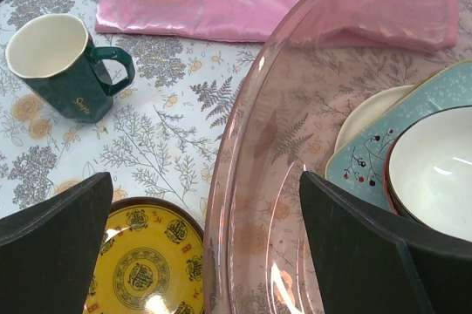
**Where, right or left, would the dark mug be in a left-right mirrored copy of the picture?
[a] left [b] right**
[b] right

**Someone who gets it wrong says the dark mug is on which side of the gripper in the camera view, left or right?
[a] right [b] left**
[a] right

